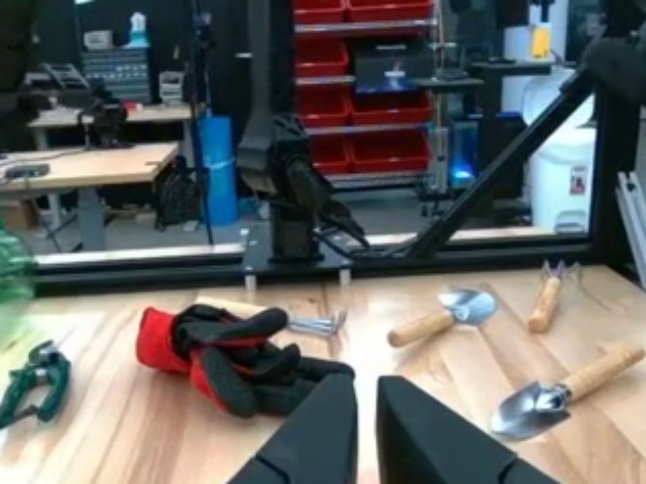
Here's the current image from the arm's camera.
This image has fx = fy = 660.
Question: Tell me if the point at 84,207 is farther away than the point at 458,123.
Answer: no

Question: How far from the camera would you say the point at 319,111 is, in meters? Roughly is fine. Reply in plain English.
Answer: The point at 319,111 sits about 4.8 m away.

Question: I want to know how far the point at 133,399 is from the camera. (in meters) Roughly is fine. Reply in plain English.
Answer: Around 0.5 m.

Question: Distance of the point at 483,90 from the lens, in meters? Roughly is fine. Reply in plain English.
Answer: It's about 4.1 m away.

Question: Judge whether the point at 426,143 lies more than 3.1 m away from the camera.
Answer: yes

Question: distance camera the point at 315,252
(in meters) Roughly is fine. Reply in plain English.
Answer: Roughly 0.8 m.

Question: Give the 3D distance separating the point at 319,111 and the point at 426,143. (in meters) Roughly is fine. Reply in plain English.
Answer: approx 0.8 m

